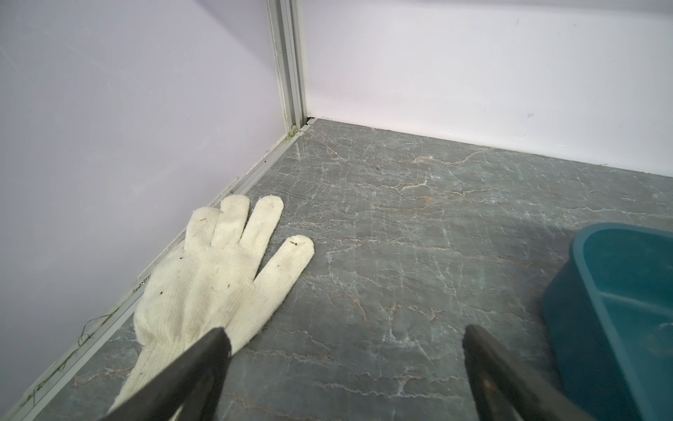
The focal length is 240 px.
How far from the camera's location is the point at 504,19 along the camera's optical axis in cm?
31.4

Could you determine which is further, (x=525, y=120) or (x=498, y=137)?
(x=498, y=137)

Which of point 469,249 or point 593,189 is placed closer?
point 469,249

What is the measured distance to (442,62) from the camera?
365 mm

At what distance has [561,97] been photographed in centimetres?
34.0

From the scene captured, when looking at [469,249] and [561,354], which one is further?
[469,249]

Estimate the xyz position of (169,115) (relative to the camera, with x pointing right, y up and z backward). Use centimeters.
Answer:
(-18.5, 9.2, -25.4)

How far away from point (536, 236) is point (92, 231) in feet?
1.411

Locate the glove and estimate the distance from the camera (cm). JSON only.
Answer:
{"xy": [215, 277], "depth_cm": 21.2}

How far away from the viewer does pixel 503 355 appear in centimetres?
7.6

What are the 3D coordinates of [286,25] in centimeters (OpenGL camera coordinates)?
(-8.9, 27.7, -38.7)

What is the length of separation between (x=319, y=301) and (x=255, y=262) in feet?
0.233

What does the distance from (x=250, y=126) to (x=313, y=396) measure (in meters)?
0.346

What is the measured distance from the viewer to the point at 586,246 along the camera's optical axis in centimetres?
17.1

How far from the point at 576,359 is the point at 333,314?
158 millimetres

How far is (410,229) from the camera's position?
25.8 centimetres

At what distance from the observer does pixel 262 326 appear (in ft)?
0.621

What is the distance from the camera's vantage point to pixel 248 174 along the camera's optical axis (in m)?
0.396

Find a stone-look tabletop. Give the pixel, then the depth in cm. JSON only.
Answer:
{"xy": [400, 237], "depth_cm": 25.2}
